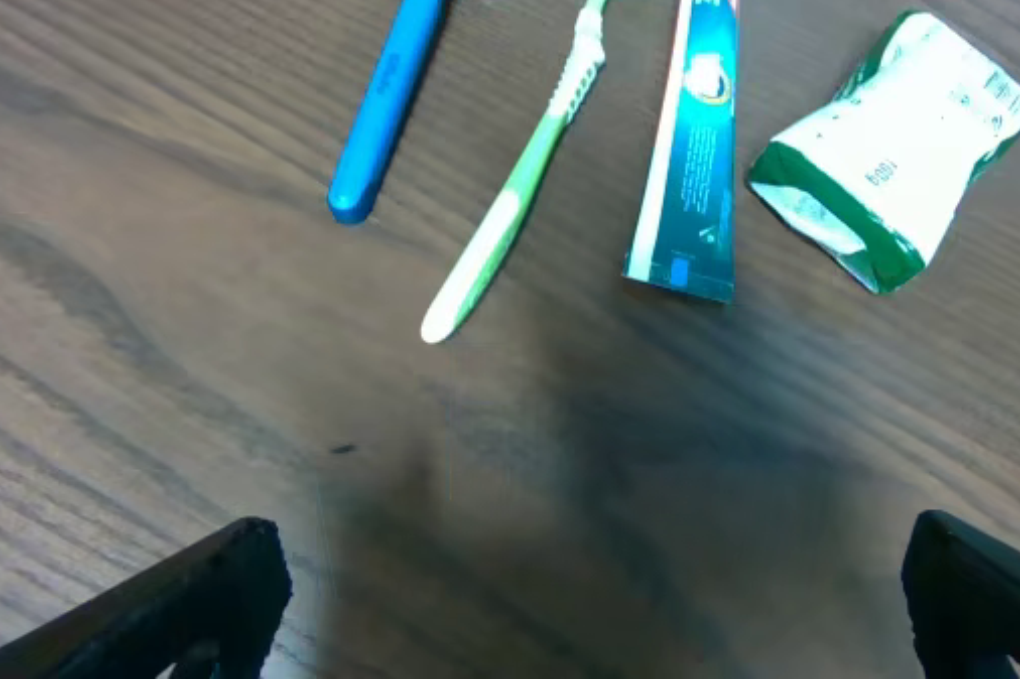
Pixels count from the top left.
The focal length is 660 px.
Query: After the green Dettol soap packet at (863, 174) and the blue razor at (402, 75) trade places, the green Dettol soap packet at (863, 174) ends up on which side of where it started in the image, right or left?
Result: left
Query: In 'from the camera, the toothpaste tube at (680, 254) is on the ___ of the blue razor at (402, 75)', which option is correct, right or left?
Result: right
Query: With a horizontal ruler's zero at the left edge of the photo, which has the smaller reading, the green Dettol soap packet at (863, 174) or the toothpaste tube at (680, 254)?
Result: the toothpaste tube
